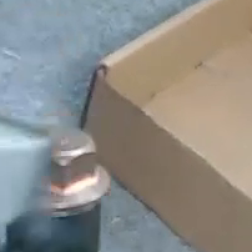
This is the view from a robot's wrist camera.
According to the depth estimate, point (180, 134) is 0.284 metres from the camera.
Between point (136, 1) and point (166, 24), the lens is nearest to point (166, 24).
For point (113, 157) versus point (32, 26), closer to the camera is point (113, 157).
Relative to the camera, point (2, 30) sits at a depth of 0.308 metres.
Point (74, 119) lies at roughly 0.277 metres from the camera.
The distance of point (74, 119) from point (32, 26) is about 0.071 metres.
